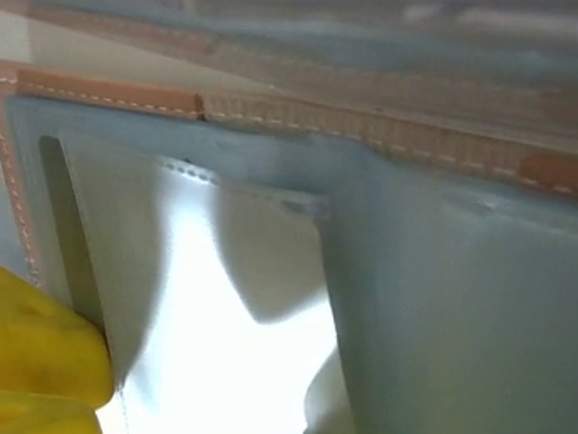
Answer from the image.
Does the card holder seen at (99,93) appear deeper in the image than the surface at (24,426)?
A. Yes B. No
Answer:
A. Yes
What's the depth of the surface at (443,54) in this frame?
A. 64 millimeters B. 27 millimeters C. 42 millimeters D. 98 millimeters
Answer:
A. 64 millimeters
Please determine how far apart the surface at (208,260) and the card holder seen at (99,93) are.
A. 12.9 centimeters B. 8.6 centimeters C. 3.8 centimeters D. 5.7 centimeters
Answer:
C. 3.8 centimeters
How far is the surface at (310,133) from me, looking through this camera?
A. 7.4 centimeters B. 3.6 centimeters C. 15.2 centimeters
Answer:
A. 7.4 centimeters
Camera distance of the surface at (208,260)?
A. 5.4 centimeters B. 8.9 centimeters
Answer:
B. 8.9 centimeters
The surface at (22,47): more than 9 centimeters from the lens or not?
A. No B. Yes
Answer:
B. Yes
